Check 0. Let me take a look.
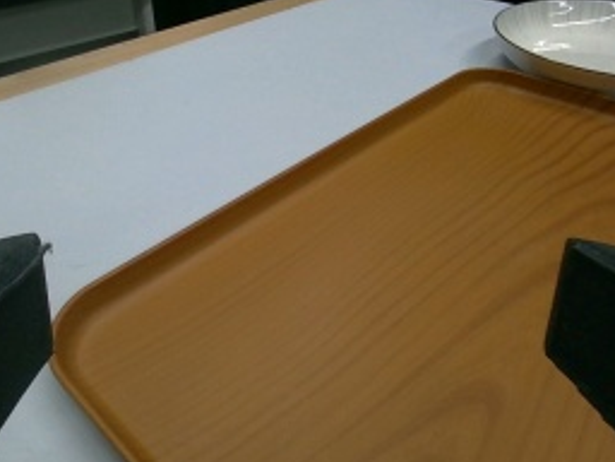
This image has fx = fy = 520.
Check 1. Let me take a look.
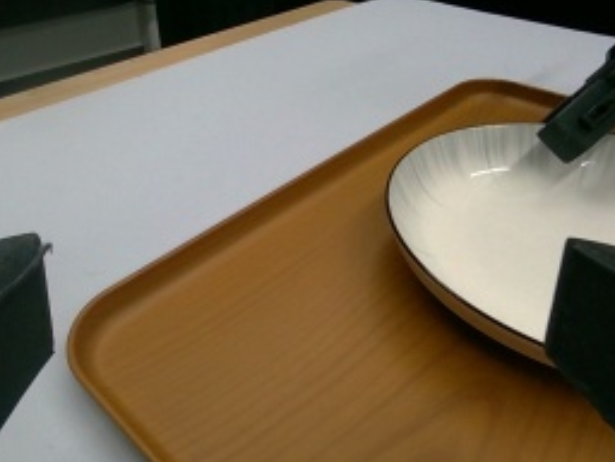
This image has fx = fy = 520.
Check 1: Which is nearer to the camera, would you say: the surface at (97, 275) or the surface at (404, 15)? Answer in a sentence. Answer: That's the surface at (97, 275).
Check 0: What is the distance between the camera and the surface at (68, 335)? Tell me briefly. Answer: Estimated at 0.20 m.
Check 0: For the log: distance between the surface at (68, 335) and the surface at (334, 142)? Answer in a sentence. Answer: The distance is about 0.19 m.
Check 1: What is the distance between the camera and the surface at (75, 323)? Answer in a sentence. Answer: I'd say 0.21 m.
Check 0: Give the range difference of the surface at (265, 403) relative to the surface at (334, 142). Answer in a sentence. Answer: That's about -0.13 m.
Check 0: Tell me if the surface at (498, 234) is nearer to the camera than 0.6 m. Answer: yes
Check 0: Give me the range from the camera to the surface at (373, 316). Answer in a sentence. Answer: I'd estimate 0.23 m.
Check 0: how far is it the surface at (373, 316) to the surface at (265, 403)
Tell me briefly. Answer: Approximately 0.06 m.
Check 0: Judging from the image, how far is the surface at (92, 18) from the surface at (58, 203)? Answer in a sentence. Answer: It comes to 1.62 m.
